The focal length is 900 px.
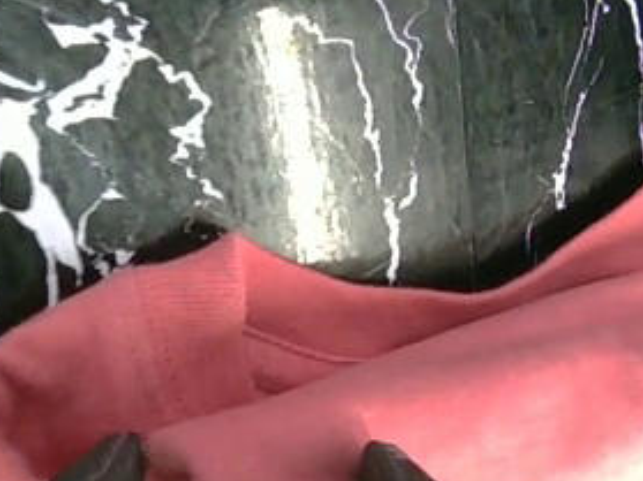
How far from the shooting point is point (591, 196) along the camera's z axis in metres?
0.226

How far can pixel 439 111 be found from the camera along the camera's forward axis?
0.640ft

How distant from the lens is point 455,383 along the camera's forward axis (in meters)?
0.161

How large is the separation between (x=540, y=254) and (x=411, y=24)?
0.223 feet

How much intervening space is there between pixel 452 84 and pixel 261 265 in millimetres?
58

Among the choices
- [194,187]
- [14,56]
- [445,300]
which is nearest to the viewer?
[14,56]

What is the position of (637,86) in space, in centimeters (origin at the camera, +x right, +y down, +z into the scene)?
(7.5, -3.6, 22.6)

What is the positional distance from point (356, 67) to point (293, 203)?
29 millimetres

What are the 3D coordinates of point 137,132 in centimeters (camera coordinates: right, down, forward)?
(-3.3, -1.9, 16.0)

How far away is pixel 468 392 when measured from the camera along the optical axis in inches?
6.30

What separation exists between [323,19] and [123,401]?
8.1 cm

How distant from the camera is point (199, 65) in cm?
16.3

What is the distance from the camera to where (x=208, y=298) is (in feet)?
0.515

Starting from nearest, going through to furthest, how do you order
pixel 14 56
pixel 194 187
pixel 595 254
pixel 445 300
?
1. pixel 14 56
2. pixel 194 187
3. pixel 445 300
4. pixel 595 254

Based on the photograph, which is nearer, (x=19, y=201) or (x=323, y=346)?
(x=19, y=201)

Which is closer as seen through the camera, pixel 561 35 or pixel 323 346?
pixel 323 346

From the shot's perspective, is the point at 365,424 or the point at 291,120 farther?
the point at 291,120

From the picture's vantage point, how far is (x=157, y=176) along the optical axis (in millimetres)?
164

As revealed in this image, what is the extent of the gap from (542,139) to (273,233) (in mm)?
72

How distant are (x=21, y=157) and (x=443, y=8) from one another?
90 millimetres

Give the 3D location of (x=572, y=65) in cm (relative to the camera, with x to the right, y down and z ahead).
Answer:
(5.7, -3.9, 21.3)

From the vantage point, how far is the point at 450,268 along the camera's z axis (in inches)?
8.15

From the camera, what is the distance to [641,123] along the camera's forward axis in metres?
0.230
